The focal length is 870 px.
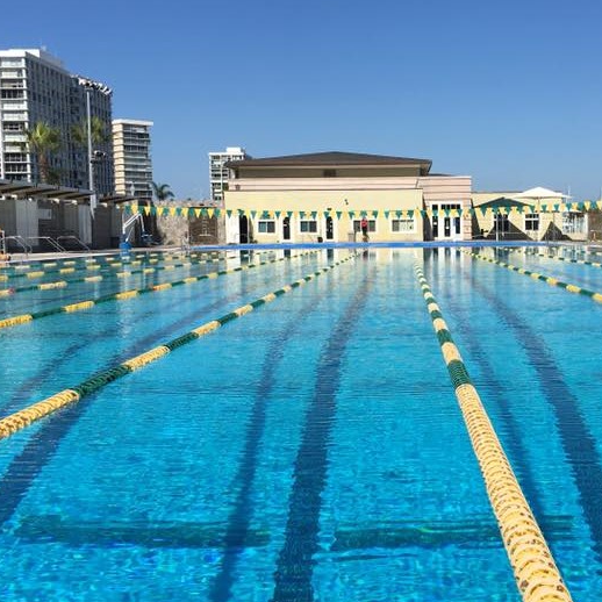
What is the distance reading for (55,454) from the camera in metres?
4.96

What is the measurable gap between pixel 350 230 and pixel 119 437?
38.7 meters

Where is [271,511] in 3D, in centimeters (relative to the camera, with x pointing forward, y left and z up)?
(394, 13, -96)

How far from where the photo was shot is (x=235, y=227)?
43608mm

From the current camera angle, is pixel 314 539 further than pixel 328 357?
No

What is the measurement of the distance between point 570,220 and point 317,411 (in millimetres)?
46453

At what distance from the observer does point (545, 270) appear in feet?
70.4

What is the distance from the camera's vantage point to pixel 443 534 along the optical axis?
11.7 feet

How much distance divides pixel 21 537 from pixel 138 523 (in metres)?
0.48

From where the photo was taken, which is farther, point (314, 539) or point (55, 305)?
point (55, 305)

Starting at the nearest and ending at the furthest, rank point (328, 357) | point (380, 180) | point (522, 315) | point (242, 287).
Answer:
point (328, 357) < point (522, 315) < point (242, 287) < point (380, 180)

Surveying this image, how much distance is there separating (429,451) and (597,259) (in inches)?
928

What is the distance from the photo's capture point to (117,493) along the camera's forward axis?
13.9 ft

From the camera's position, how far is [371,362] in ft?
26.1

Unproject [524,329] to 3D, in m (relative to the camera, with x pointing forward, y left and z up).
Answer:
(10.16, -2.62, -0.33)

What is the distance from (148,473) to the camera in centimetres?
457

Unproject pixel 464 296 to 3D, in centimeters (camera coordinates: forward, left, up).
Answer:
(1435, -270, 7)

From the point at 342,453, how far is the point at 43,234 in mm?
31649

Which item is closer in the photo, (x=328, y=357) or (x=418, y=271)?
(x=328, y=357)

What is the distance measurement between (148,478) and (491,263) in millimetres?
21223

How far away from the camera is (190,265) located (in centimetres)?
2623

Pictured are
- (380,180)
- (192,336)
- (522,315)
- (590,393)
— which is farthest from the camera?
(380,180)

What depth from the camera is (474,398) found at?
604 cm
